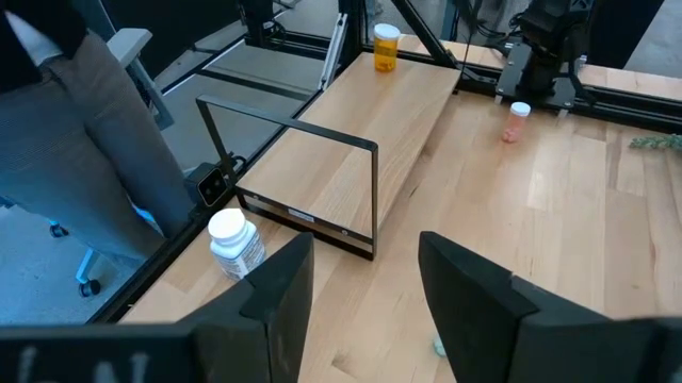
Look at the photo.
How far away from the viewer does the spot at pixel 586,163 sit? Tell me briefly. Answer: 0.515 meters, roughly.
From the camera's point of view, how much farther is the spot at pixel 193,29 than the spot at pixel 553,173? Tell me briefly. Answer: Roughly 2.317 meters.
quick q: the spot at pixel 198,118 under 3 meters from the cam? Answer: Yep.
